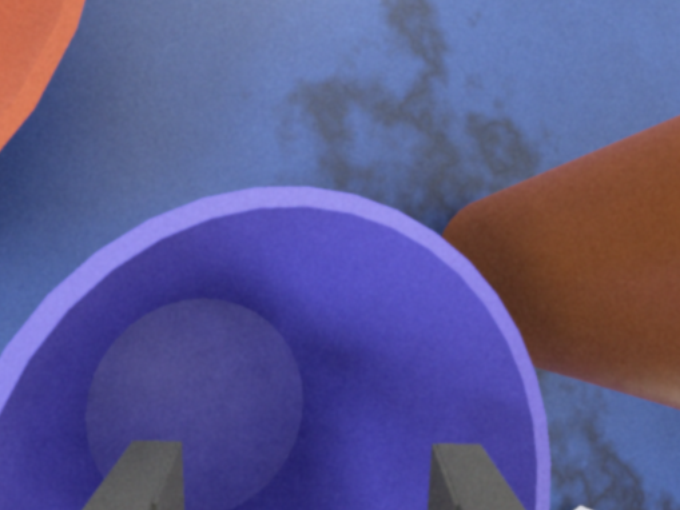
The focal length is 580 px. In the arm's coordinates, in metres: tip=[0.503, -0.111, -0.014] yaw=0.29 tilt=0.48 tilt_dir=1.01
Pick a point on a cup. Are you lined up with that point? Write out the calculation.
Cup: pixel (263, 402)
Where the gripper would land: (208, 419)
Error right in the image ≈ 0.016 m
Error up in the image ≈ 0.004 m
Image right, in the arm's axes = (cos(yaw), sin(yaw)) = (cos(0.29), sin(0.29)) = (0.958, 0.286)
Image up, in the arm's axes = (-sin(yaw), cos(yaw)) = (-0.286, 0.958)
Move = error right * image right + error up * image up = 0.016 * (0.958, 0.286) + 0.004 * (-0.286, 0.958) = (0.014, 0.008) m
New position = tip + move = (0.503, -0.111) + (0.014, 0.008) = (0.517, -0.103) m
Distance to move = sqrt(0.014^2 + 0.008^2) = 0.016 m
Lined up (within 0.02 m)? 0.016 < 0.02, so yes
